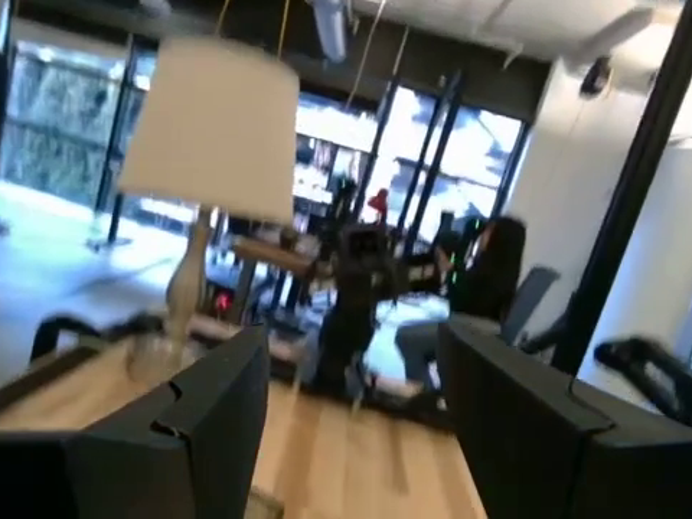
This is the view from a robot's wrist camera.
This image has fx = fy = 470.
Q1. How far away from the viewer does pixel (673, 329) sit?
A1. Approx. 12.8 feet

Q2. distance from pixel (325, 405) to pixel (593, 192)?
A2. Approx. 15.4 feet

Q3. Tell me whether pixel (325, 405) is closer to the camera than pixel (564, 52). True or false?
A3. True

